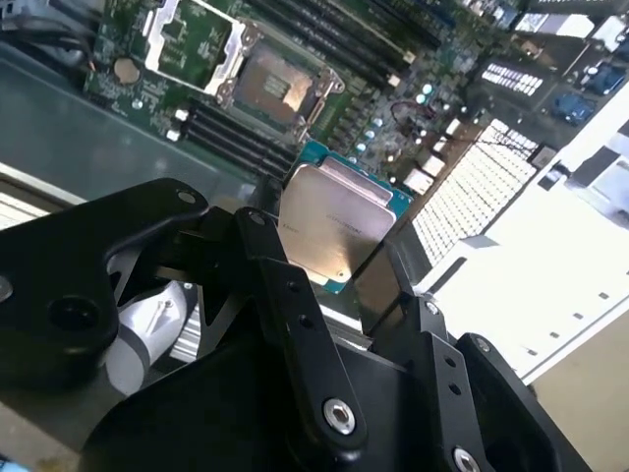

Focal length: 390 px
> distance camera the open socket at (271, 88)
~33.2 cm
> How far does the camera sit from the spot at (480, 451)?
~6.9 cm
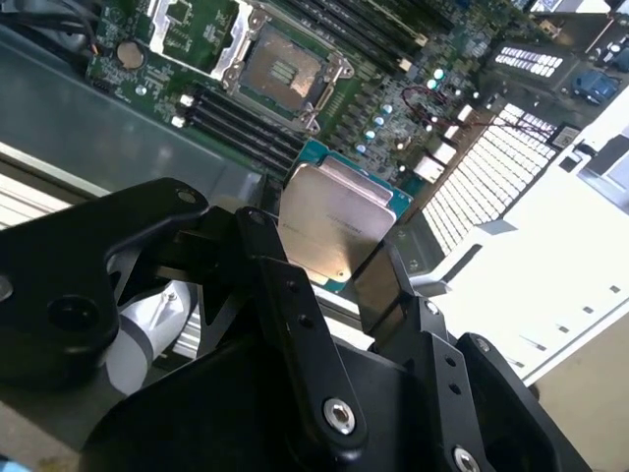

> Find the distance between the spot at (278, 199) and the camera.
~12.7 cm
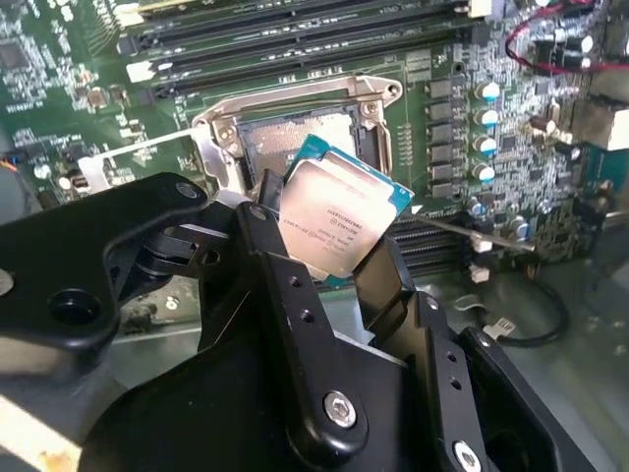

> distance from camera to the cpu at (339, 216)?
~14.2 cm
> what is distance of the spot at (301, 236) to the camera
~14.5 cm
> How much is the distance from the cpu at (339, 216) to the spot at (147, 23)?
~11.5 cm
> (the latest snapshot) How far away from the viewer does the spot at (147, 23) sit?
~16.1 cm
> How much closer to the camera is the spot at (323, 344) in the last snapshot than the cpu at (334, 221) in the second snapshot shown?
6.6 cm
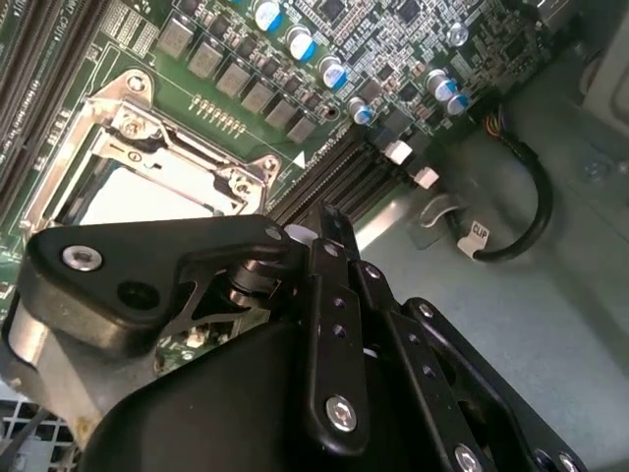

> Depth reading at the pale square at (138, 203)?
~15.3 cm
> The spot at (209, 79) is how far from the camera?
~13.0 cm
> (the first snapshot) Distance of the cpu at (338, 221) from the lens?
~14.2 cm
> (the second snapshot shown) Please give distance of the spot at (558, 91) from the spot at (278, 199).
~20.6 cm
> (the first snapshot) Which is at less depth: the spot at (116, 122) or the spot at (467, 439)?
the spot at (467, 439)
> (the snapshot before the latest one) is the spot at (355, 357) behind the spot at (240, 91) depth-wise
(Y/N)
N
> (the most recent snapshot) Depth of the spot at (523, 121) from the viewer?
~15.2 cm
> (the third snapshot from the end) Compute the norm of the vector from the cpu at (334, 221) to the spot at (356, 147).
~22.7 cm
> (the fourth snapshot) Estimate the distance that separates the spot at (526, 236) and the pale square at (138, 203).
~14.3 cm
